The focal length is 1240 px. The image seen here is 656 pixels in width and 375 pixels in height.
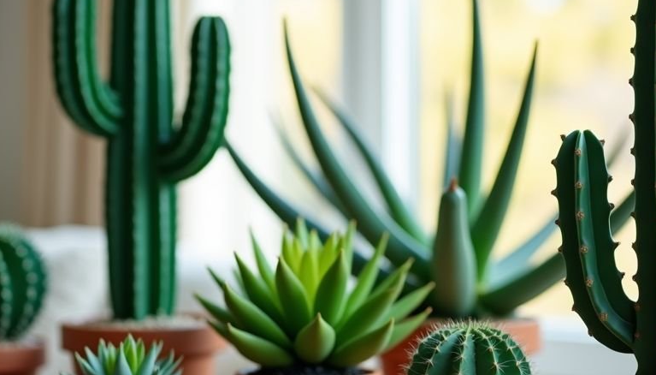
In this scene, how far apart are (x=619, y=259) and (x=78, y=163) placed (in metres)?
1.17

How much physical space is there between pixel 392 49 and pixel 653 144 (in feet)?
4.71

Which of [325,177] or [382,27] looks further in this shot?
[382,27]

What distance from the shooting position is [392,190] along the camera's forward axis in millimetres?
1413

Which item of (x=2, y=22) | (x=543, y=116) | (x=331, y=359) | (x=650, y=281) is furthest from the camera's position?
(x=2, y=22)

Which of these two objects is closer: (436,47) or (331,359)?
(331,359)

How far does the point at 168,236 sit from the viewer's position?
1393 millimetres

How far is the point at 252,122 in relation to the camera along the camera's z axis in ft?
7.85

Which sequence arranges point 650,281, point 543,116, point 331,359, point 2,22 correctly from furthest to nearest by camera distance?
point 2,22, point 543,116, point 331,359, point 650,281

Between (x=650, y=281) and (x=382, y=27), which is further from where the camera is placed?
(x=382, y=27)

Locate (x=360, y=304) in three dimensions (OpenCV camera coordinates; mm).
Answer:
(31, 111, 1177)

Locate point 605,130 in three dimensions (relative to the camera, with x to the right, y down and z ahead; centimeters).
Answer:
(47, -10, 210)

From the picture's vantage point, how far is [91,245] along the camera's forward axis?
216cm

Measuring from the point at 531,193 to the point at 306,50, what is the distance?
578 mm

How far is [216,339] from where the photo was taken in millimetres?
1340

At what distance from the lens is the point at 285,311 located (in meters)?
1.17

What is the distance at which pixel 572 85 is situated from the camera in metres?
2.13

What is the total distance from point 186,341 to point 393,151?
106 centimetres

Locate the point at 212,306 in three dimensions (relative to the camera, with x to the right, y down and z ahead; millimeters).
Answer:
(-110, 113, 1189)

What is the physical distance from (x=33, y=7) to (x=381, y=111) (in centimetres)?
91

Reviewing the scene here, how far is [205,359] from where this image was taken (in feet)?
4.42

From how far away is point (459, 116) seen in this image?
2.33m

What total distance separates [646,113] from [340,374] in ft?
1.45
